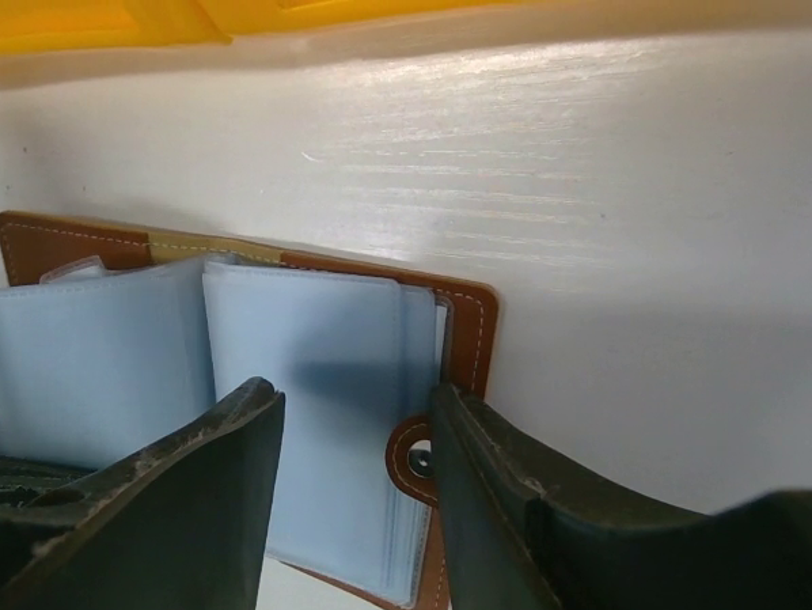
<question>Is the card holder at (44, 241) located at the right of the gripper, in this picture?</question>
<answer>no</answer>
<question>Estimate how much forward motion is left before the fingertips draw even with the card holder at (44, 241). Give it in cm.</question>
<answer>6.3 cm.</answer>
